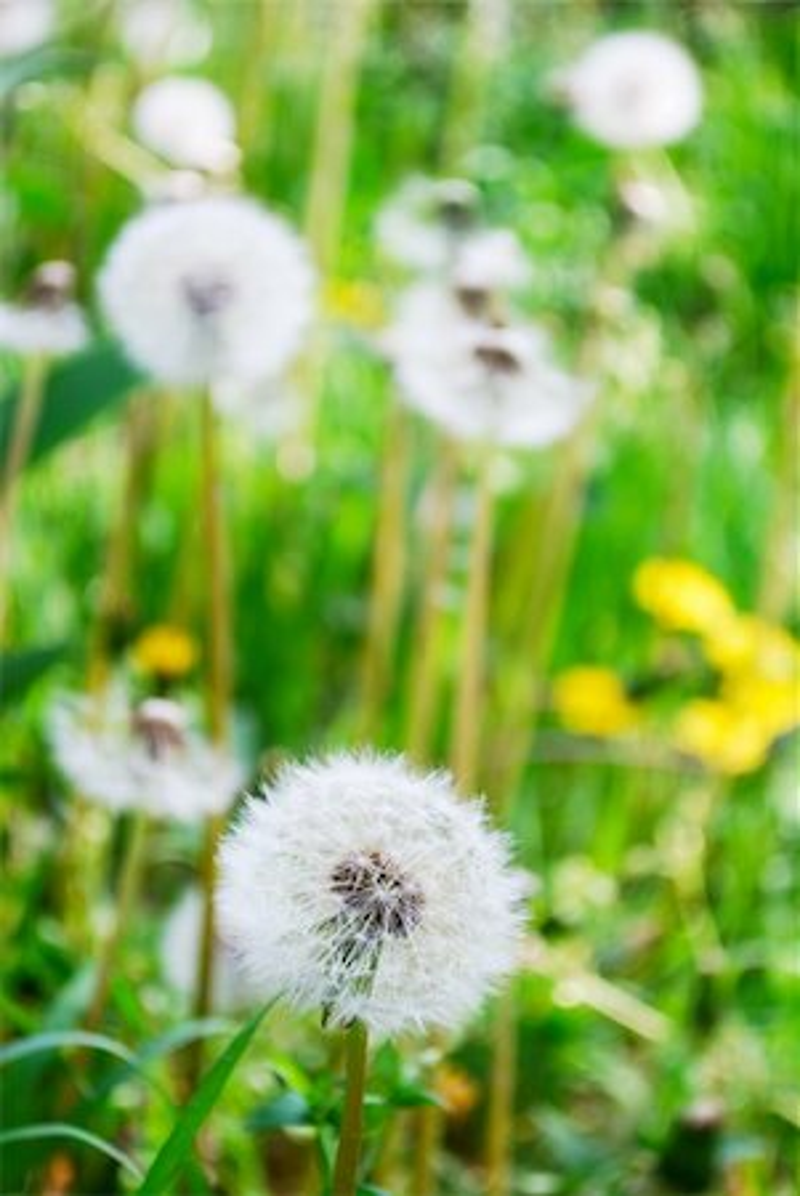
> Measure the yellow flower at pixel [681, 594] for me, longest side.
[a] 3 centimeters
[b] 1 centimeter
a
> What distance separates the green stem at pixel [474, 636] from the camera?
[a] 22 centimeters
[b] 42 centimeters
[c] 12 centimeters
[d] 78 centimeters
d
